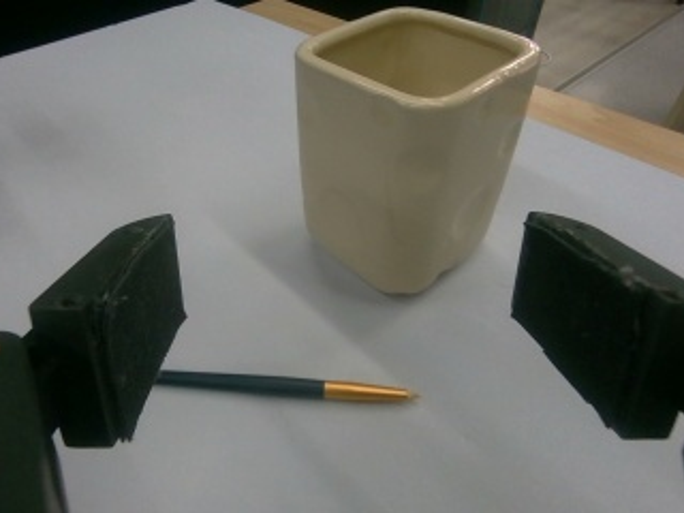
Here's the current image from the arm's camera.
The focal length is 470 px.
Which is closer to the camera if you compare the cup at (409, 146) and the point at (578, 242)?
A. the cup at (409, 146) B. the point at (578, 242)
B. the point at (578, 242)

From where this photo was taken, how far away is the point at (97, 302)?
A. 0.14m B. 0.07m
B. 0.07m

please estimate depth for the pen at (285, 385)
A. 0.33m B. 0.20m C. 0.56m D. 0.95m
B. 0.20m

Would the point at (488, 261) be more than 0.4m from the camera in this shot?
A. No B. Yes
A. No

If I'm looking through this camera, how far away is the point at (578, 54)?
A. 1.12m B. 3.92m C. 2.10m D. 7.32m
C. 2.10m

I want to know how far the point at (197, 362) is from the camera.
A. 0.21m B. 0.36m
A. 0.21m

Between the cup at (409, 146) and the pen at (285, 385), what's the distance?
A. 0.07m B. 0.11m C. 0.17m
B. 0.11m

